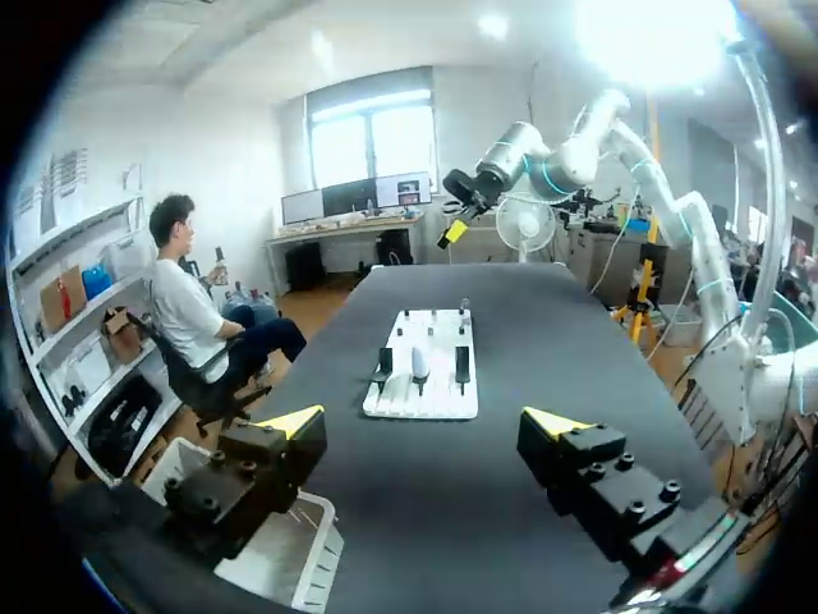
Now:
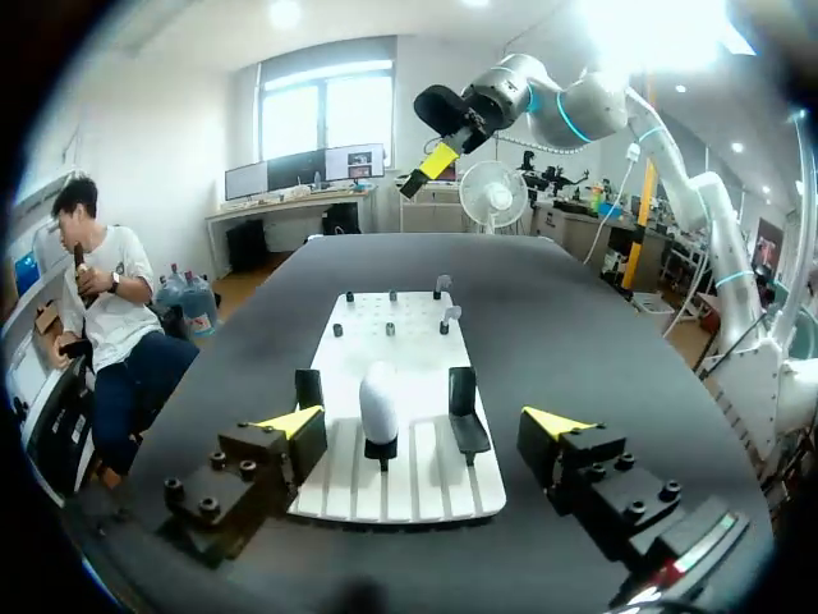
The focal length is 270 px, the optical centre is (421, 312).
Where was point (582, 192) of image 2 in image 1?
[615, 209]
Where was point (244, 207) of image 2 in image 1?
[302, 232]
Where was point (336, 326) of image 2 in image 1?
[399, 330]
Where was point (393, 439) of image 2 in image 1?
[426, 377]
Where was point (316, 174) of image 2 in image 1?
[368, 201]
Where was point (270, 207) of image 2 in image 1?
[327, 232]
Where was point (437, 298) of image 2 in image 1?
[461, 314]
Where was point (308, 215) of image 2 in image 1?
[363, 240]
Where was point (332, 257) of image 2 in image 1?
[392, 284]
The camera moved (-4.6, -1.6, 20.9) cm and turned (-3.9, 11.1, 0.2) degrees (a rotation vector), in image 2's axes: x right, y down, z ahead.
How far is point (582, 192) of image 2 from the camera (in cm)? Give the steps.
Same point in image 1: (615, 209)
Lens distortion: too large to triangulate
Depth by eye ≈ 215.4 cm
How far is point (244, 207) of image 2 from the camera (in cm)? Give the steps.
Same point in image 1: (302, 232)
Lens distortion: too large to triangulate
Depth by eye ≈ 195.1 cm
